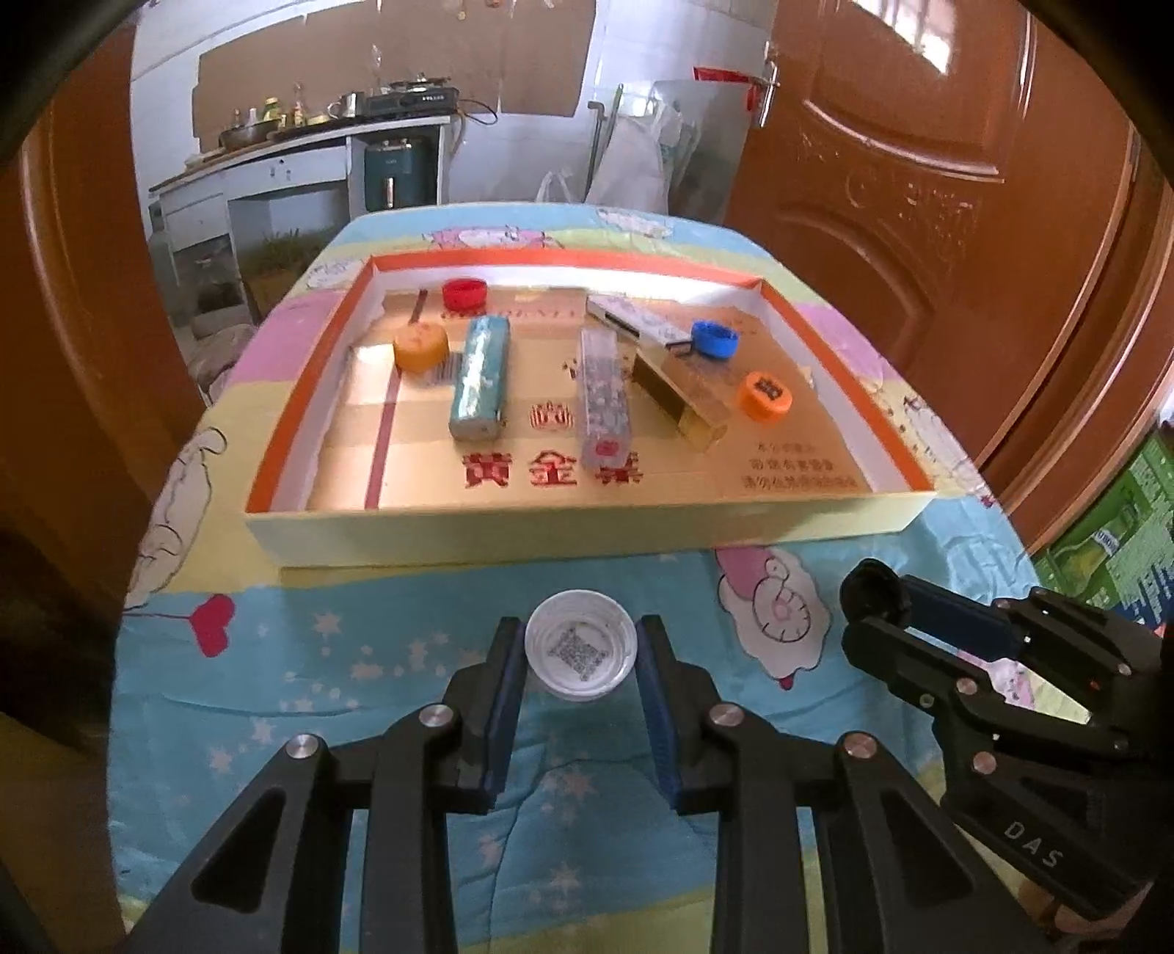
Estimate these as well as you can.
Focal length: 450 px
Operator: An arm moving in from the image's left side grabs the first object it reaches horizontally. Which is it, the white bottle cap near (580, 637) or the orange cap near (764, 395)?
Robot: The white bottle cap.
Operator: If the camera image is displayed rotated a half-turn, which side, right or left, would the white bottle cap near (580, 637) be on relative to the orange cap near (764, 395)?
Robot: Right.
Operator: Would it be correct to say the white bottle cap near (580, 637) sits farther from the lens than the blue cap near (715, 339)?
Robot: No.
